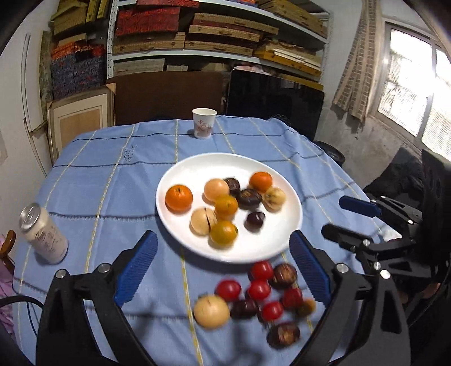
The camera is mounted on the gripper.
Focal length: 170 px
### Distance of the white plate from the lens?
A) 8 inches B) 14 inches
B

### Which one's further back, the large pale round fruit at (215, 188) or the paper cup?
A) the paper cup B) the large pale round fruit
A

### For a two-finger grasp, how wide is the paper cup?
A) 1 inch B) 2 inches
B

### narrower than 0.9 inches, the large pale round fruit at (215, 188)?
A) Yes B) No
B

